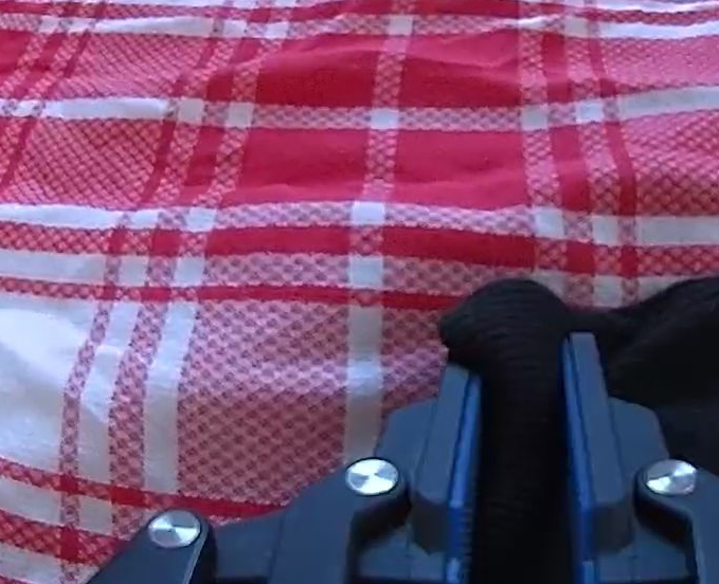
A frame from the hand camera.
does the spot at (553, 568) exceed 0.05m in distance from the camera
Answer in JSON.
=> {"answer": true}
does the spot at (306, 327) exceed 0.1m in distance from the camera
Answer in JSON.
=> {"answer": true}
does the spot at (131, 469) exceed 0.06m in distance from the camera
Answer in JSON.
=> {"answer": true}
does the spot at (138, 166) exceed 0.3m in distance from the camera
Answer in JSON.
=> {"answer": false}
does the spot at (167, 190) exceed 0.06m in distance from the camera
Answer in JSON.
=> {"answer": true}
does the spot at (616, 418) exceed 0.21m in distance from the camera
Answer in JSON.
=> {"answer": false}
Where along the depth axis is the spot at (259, 570), counting from the camera, in meters? Answer in JSON.
=> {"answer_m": 0.074}
